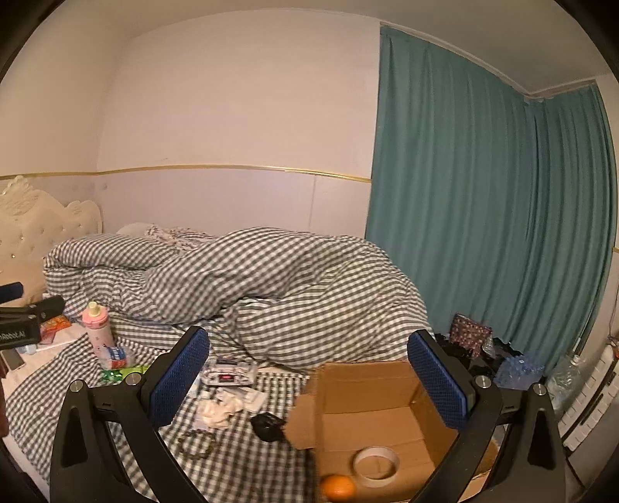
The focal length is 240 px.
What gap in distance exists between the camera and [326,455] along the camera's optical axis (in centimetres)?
33.0

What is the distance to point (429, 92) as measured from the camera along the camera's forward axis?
3.977 ft

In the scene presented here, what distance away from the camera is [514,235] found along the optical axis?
57.65 inches

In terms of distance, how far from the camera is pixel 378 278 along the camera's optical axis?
647mm

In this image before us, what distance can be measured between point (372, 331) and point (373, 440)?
0.277 m

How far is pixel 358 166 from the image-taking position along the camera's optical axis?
52.12 inches

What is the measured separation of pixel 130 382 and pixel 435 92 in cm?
193.7

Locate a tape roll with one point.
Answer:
(375, 466)

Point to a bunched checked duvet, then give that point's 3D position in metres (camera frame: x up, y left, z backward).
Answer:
(251, 278), at (-0.045, 0.137, -0.551)

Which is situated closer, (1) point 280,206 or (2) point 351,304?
(2) point 351,304

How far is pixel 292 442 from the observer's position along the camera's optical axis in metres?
0.246

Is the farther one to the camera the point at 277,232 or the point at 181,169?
the point at 181,169

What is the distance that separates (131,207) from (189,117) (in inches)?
29.72

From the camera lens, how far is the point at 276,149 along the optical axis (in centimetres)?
129.4

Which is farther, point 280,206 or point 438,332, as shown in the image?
point 438,332

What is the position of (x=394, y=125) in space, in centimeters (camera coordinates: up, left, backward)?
(85.3, -54.2, -128.8)

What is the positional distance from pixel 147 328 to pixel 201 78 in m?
1.561

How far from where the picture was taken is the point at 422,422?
0.374 metres

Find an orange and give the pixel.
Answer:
(338, 487)

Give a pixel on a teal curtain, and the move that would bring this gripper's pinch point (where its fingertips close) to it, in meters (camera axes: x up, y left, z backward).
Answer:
(483, 213), offset (0.389, -1.323, -1.314)

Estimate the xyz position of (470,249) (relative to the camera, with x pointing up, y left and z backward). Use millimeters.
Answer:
(76, -1231, -1527)

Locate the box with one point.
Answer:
[367,381]
